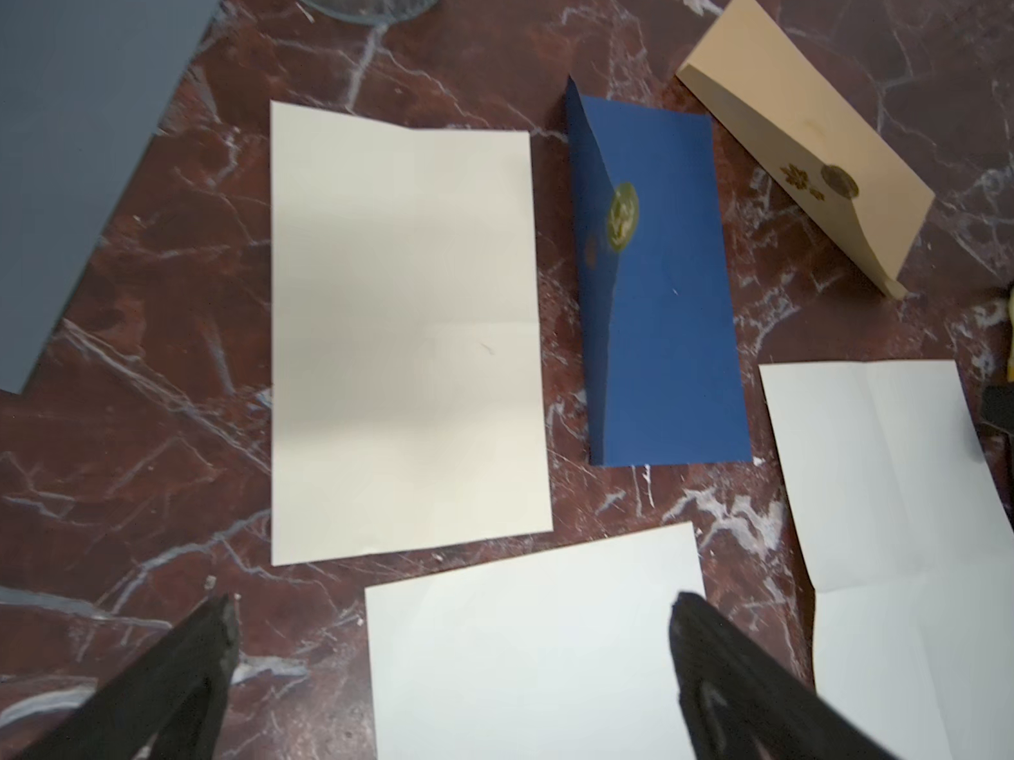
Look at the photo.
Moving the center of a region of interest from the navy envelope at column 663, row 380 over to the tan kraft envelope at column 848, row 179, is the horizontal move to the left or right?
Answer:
right
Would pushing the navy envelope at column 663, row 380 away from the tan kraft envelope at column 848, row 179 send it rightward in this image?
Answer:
no
